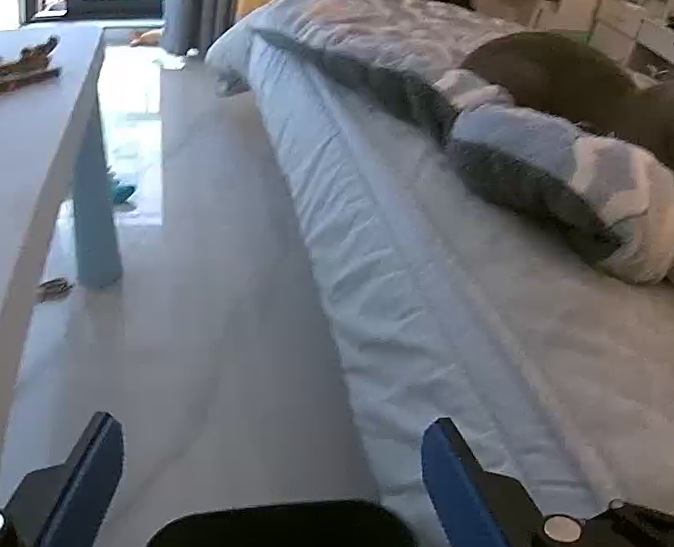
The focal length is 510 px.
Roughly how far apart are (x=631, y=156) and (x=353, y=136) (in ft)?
1.170

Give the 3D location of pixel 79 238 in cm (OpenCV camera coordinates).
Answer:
(-43.4, -6.3, 79.3)

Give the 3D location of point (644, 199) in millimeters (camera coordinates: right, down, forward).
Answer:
(248, -60, 356)

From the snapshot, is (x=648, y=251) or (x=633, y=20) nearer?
(x=648, y=251)

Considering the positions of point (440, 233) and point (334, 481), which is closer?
point (440, 233)

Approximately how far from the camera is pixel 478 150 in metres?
0.431

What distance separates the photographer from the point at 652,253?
1.251 ft

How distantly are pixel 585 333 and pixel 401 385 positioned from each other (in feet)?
0.590

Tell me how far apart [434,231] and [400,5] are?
0.716 meters

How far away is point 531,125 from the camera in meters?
0.401

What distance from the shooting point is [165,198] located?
1081 mm

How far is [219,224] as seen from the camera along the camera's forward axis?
1057mm

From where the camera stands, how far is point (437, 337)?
42.5cm

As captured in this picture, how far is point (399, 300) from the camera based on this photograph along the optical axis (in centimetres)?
48.2

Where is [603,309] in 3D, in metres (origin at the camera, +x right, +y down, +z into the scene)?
(0.215, 0.027, 0.372)

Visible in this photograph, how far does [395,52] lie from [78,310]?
0.652 meters

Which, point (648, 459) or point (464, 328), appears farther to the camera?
point (464, 328)

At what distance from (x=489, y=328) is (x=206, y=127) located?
3.893 ft

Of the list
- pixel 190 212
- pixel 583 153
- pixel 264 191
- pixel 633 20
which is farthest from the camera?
pixel 633 20

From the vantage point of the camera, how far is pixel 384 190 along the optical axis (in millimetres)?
550

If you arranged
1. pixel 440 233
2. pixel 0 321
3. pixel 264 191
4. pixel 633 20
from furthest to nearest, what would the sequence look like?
pixel 633 20
pixel 264 191
pixel 440 233
pixel 0 321

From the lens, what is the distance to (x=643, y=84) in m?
0.483

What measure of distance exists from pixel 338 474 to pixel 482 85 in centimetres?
54.3
